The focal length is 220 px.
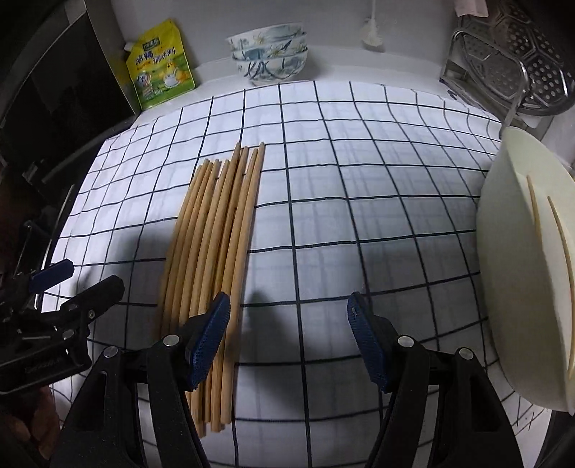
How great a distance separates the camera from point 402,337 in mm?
74

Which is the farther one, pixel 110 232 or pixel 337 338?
pixel 110 232

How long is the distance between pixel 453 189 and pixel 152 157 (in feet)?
1.131

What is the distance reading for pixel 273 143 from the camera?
209 mm

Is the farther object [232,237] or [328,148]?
[328,148]

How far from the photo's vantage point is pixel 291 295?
142 millimetres

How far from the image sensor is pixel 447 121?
0.218 m

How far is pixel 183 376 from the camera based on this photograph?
6.0cm

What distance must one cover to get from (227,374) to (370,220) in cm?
14.9

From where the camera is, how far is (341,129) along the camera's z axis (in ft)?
0.702

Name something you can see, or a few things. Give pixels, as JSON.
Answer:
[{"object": "stacked bowls", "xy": [270, 54]}]

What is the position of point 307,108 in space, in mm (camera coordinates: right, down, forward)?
(23, -167, 233)

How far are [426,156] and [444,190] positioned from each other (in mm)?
48

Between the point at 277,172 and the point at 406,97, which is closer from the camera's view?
the point at 277,172

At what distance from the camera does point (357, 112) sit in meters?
0.227

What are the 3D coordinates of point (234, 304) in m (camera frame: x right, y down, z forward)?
(-0.036, 0.039, 0.140)

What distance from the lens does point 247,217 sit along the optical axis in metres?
0.168
